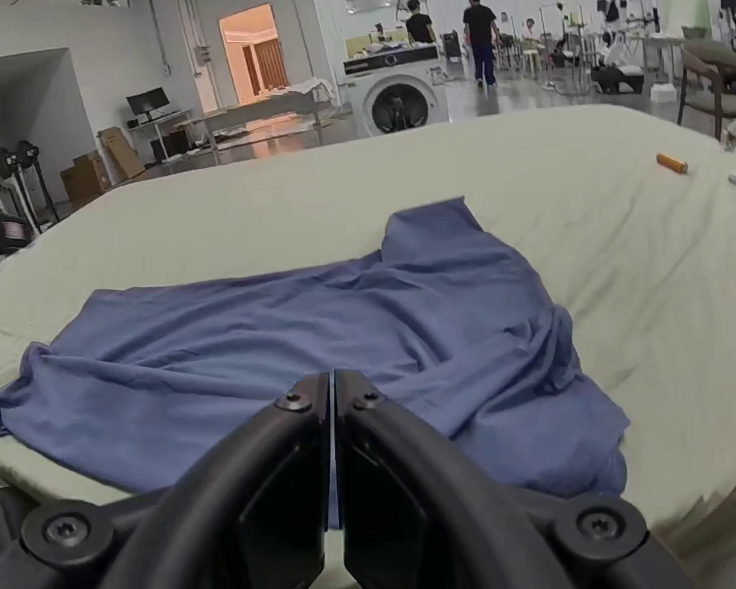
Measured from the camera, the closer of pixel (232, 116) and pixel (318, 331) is pixel (318, 331).
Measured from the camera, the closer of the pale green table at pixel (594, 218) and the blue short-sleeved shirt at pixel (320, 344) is the blue short-sleeved shirt.
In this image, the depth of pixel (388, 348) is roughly 34.5 centimetres.
